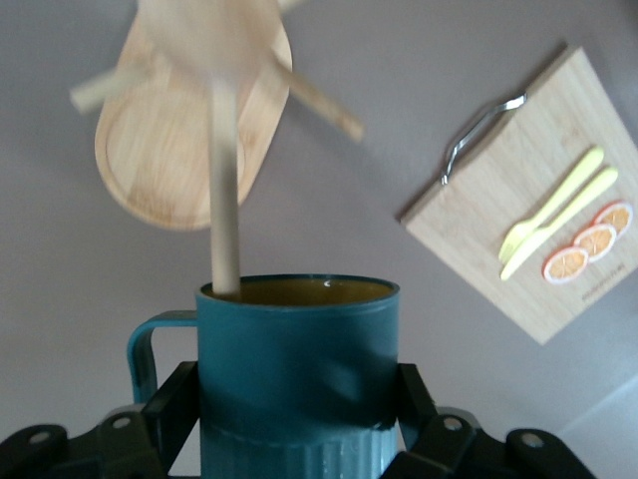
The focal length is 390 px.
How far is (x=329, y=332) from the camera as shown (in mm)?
117

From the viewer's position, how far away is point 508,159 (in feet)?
1.339

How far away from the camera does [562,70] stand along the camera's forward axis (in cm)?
37.4

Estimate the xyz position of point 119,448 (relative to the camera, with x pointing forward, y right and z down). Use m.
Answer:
(0.098, -0.052, 0.052)

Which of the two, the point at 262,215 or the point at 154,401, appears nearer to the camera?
the point at 154,401

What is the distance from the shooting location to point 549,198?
44.0 cm

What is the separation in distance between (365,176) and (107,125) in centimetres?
24.1

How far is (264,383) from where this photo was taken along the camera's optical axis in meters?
0.118

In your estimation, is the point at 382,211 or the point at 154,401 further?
the point at 382,211

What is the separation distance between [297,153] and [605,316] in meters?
0.552

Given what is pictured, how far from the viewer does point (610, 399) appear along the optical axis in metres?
0.717

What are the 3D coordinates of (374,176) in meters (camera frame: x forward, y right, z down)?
(0.404, 0.055, -0.070)

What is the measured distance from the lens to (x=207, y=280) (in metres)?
0.423

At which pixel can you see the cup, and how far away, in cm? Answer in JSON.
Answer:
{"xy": [296, 371], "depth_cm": 11.7}

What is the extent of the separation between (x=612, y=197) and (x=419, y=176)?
25.0 cm

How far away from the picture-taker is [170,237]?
0.391 meters

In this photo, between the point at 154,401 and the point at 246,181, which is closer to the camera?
the point at 154,401

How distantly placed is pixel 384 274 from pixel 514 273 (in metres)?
0.172
